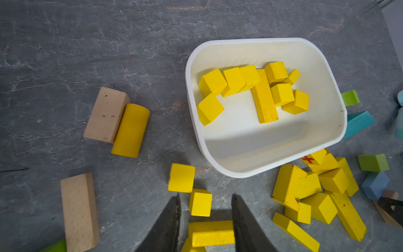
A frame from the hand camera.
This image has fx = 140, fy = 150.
Q1. Quick check: the white tray located at column 261, row 40 wider than 0.2 metres?
A1. no

Q2. What distance separates the small cube located at column 200, row 203 from the camera in metres? Just the number.
A2. 0.178

Q3. Estimate the camera's range to the white tray located at column 261, row 40. (in metres) Just the number.
A3. 0.204

